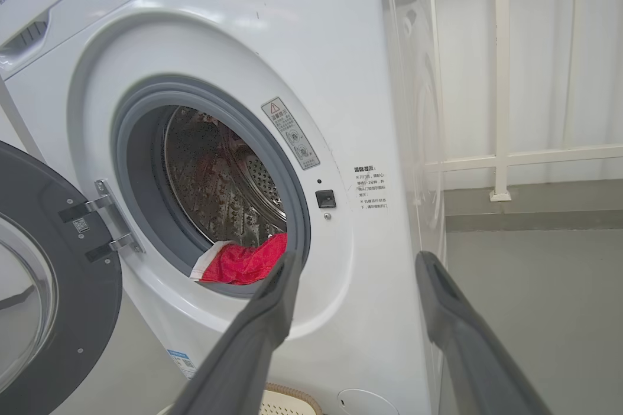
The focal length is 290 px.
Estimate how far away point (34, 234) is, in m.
0.397
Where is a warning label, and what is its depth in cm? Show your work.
Location: (274, 108)
Edges: (269, 101), (313, 166)
Span in pixels = √((313 - 269)² + (166 - 101)²) = 78 px
True span ≈ 8.5 cm
Distance from the camera = focal length × true span / span in pixels = 290 × 8.5 / 78 = 31.6 cm
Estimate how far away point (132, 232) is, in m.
0.501
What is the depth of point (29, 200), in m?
0.390
